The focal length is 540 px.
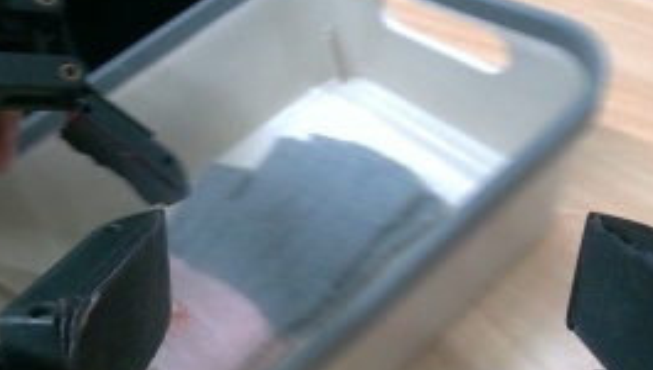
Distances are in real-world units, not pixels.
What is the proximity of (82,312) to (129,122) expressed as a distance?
106mm

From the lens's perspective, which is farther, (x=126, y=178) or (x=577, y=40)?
(x=577, y=40)

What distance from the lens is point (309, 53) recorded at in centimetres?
33.8

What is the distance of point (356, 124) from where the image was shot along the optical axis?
1.069ft

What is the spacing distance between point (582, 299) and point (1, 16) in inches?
6.28

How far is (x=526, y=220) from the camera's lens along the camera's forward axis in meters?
0.218

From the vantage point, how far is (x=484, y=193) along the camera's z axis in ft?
0.558

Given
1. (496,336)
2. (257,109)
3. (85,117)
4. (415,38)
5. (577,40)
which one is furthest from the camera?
(257,109)

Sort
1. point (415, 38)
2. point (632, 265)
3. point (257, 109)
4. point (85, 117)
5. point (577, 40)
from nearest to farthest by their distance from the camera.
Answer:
point (632, 265) < point (85, 117) < point (577, 40) < point (415, 38) < point (257, 109)

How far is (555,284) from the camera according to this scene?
9.28 inches

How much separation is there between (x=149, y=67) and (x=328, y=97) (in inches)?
4.51

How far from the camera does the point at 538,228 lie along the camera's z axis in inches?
9.32

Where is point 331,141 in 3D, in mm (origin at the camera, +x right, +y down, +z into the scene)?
(3, -23, 297)

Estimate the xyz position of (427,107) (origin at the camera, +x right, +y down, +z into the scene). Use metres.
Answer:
(0.057, -0.044, 0.309)

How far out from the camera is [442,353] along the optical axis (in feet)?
0.746

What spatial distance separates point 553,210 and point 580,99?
0.224ft

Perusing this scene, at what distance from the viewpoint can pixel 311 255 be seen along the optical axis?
247 millimetres

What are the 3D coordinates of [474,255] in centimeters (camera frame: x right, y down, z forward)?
(5.5, 2.6, 19.9)

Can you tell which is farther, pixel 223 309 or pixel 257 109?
pixel 257 109

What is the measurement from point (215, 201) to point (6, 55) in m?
0.144

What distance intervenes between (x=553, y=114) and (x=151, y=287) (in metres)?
0.200

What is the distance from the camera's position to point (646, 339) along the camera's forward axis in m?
0.079

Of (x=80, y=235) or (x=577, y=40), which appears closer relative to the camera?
(x=577, y=40)
